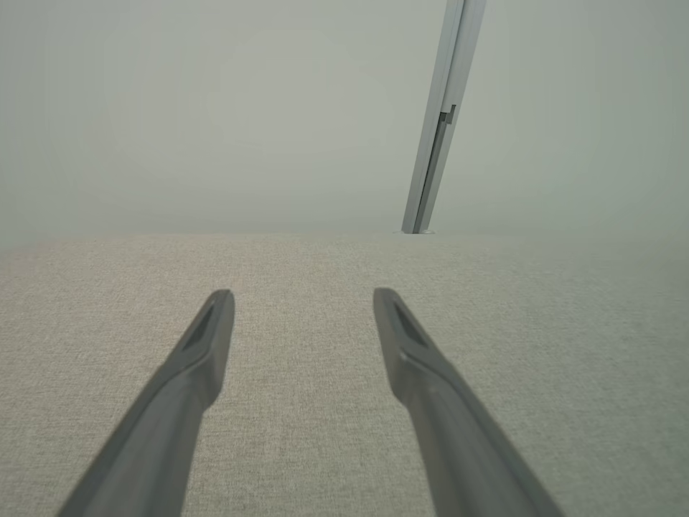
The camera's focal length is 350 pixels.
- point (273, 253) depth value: 16.2 inches
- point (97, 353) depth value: 9.5 inches
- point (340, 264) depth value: 15.3 inches
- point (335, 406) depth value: 8.8 inches
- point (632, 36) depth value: 28.3 inches
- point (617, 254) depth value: 19.2 inches
